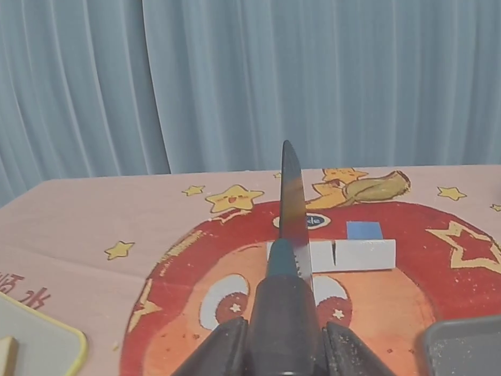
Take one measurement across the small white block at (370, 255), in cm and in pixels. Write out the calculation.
Actual size ≈ 5.4 cm
Opposite edges: (334, 255), (395, 255)
Size in the image = 395 - 334 = 61 px
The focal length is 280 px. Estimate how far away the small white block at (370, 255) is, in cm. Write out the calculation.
Distance = focal length × actual size / size in the image = 280 × 5.4 / 61 = 24.8 cm
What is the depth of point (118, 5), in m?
0.779
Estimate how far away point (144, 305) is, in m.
0.219
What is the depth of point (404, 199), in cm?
35.3
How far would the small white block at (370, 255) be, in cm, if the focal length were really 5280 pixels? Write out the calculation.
Distance = focal length × actual size / size in the image = 5280 × 5.4 / 61 = 467.4 cm
